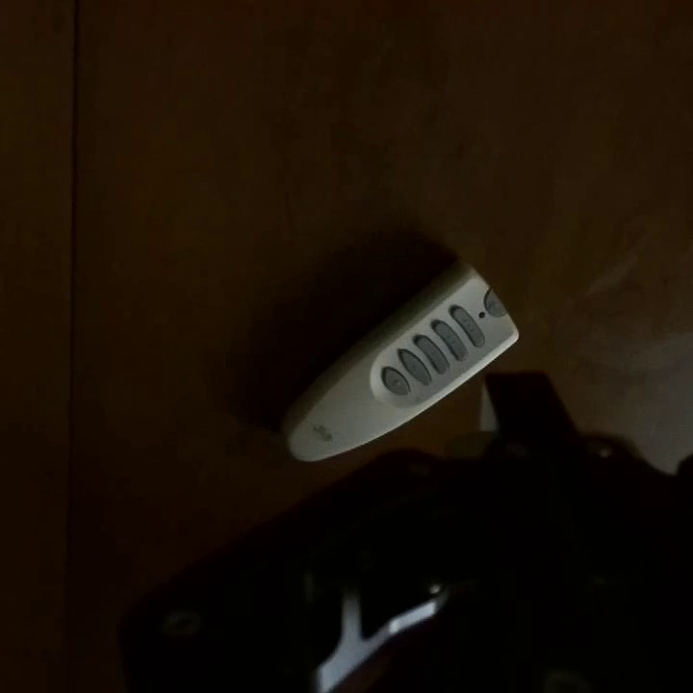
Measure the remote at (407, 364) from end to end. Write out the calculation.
True size: about 13.8 cm
Edges: (293, 456), (495, 294)
Apparent size = sqrt((495 - 293)^2 + (456 - 294)^2) = 259 px
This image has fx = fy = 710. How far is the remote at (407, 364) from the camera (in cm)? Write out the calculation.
Depth = focal length * true size / apparent size = 710 * 13.8 / 259 = 37.8 cm
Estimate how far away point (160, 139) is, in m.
0.317
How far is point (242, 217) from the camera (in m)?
0.335
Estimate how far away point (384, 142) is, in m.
0.331
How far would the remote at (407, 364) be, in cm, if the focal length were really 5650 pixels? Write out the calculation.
Depth = focal length * true size / apparent size = 5650 * 13.8 / 259 = 301.0 cm
